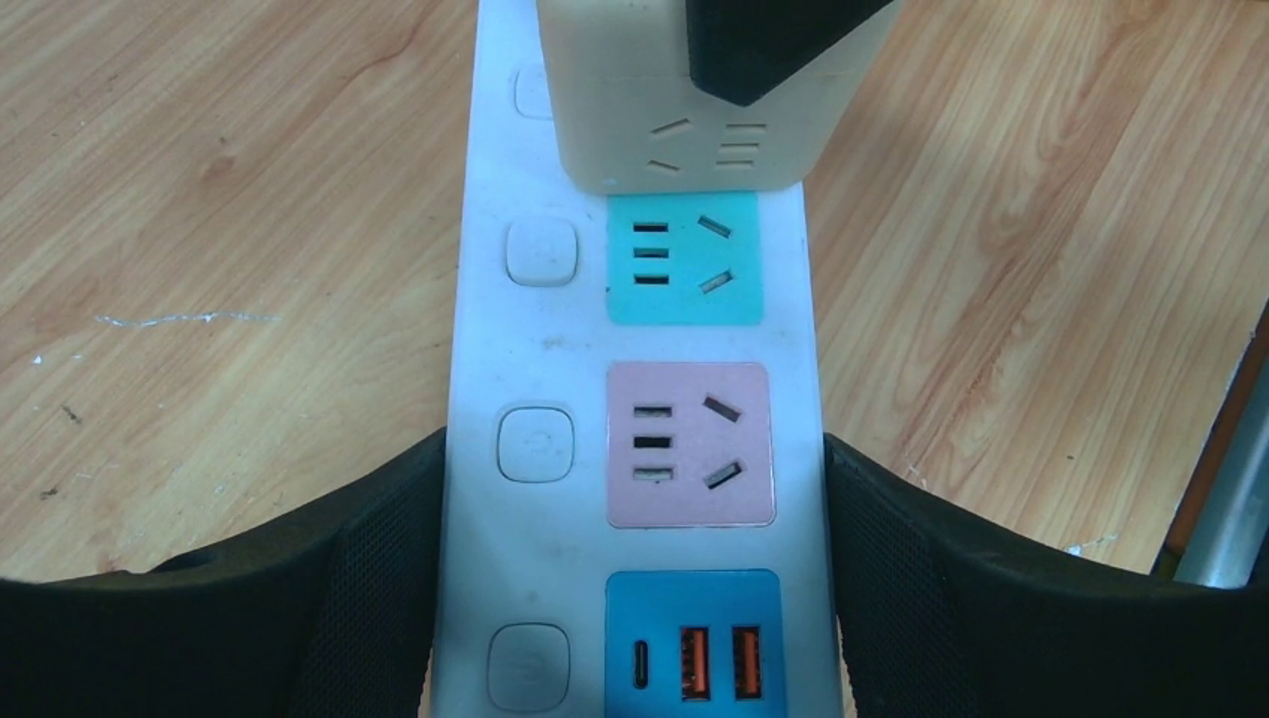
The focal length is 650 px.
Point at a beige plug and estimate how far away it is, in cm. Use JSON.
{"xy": [654, 138], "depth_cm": 12.1}
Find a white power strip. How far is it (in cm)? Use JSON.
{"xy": [614, 602], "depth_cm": 12.0}
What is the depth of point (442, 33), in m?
0.19
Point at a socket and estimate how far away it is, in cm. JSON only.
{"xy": [689, 410], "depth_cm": 13.0}
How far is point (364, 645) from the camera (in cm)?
9.5
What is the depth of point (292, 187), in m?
0.17
